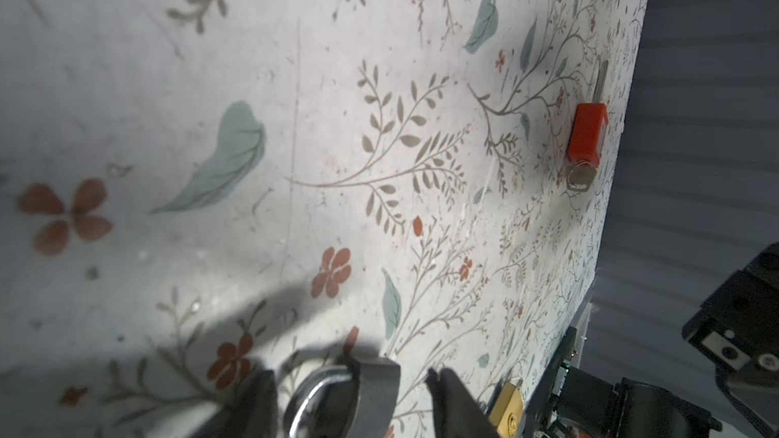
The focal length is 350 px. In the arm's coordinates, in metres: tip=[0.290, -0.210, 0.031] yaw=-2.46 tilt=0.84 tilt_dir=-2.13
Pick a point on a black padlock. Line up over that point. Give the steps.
Black padlock: at (356, 387)
Spot straight below the gripper: (306, 358)
Gap right in the picture: about 0.011 m
Gap up in the picture: about -0.010 m
Picture right, in the arm's axes = (cos(yaw), sin(yaw)) = (cos(-2.46), sin(-2.46)) = (-0.777, -0.630)
Picture up, in the arm's axes = (-sin(yaw), cos(yaw)) = (0.630, -0.777)
Move = gap right * picture right + gap up * picture up = 0.011 * (-0.777, -0.630) + (-0.010) * (0.630, -0.777) = (-0.015, 0.001) m
New position = tip + move = (0.290, -0.210) + (-0.015, 0.001) = (0.275, -0.209) m
Distance to move = sqrt((-0.015)^2 + 0.001^2) = 0.015 m
Lined up already (within 0.02 m)? 0.015 < 0.02, so yes
